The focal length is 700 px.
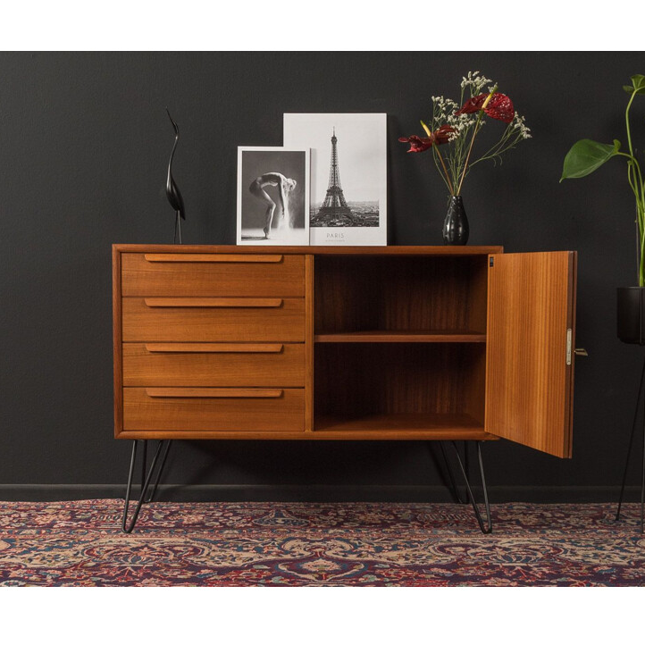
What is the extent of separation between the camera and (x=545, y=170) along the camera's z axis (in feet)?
9.86

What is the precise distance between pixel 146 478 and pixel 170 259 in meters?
1.03

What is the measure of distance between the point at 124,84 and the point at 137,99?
0.08 meters

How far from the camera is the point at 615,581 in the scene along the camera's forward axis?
227 cm

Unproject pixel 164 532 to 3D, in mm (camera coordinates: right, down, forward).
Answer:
(-606, 809, 2679)

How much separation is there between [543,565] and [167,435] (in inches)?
54.7

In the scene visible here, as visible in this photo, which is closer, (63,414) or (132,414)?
(132,414)

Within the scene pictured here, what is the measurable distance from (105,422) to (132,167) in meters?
1.11

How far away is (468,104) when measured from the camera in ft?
8.91

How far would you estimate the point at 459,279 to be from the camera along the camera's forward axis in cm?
299

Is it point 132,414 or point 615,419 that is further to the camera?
point 615,419

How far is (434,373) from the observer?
3022 mm

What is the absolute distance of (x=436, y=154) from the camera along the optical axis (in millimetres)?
2982

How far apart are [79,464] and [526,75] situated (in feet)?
8.41

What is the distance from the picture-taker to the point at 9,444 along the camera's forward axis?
3.03 m

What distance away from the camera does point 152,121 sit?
2980 mm

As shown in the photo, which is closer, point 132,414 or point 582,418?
point 132,414

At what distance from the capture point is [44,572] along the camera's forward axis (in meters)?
2.29

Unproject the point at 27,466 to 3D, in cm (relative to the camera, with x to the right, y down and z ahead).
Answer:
(-129, 63, 303)

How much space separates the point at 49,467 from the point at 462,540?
1776mm

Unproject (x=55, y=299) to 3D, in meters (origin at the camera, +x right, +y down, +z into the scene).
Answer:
(-1.16, -0.10, 3.01)
